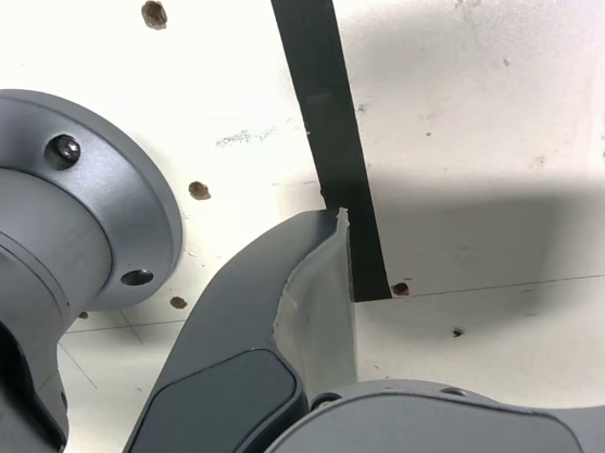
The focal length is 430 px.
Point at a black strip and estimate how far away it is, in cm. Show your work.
Position in the image: (329, 133)
Edge pixels: (311, 149), (358, 137)
Apparent size = sqrt((358 - 311)^2 + (149 - 137)^2) = 49 px
True size ≈ 1.9 cm
Distance from the camera = focal length * true size / apparent size = 430 * 1.9 / 49 = 16.7 cm
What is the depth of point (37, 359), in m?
0.13
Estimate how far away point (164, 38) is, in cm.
14.8
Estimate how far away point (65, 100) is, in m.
0.16
